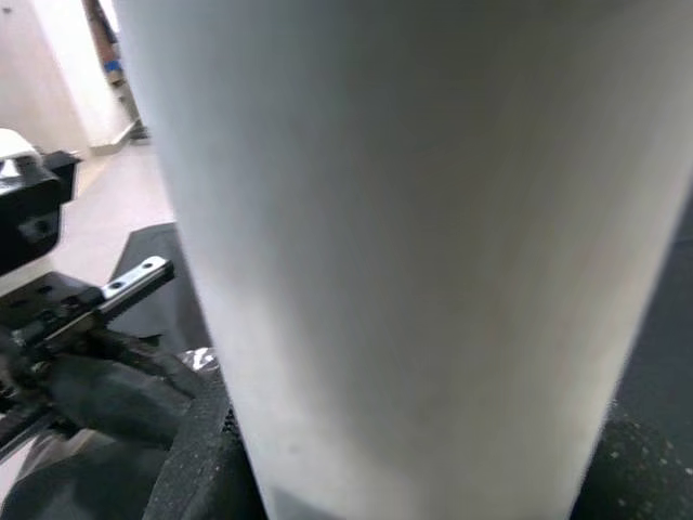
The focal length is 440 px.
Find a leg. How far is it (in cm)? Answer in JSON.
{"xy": [412, 249], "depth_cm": 4.4}
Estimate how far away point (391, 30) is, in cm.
3.7
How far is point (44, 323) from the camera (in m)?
0.15
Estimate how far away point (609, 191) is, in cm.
4.4
